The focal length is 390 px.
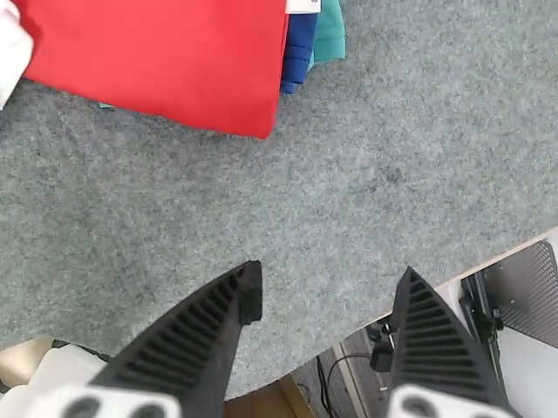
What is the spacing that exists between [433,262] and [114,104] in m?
0.258

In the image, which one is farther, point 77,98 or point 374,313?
point 374,313

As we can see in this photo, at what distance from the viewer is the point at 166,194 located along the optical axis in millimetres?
256

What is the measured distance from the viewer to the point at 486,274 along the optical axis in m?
1.002

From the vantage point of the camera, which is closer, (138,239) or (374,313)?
(138,239)

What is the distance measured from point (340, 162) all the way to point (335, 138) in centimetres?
1.8

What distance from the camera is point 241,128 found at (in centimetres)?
20.9

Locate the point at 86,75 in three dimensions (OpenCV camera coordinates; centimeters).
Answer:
(-10.1, -6.8, 19.9)

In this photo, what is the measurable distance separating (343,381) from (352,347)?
0.354 ft

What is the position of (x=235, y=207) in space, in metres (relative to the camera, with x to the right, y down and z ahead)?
(-0.036, -0.001, 0.271)

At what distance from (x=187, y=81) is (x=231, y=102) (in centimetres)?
2.3

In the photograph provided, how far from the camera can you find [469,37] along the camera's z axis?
30.4 centimetres

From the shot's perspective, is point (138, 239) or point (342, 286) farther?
point (342, 286)

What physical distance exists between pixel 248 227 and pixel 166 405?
203 mm

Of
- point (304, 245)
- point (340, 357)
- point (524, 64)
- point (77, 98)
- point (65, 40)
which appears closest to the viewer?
point (65, 40)

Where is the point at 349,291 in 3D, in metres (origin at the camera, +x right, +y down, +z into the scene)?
(0.048, 0.063, 0.304)

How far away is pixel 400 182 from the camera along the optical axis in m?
0.304

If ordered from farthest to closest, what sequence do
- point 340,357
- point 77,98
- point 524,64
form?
point 340,357
point 524,64
point 77,98

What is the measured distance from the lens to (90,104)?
0.238 metres

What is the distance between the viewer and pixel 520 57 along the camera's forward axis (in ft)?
1.045

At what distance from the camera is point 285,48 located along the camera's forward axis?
0.684 feet

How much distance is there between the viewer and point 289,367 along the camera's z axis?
0.949 ft

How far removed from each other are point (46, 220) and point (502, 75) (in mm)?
347
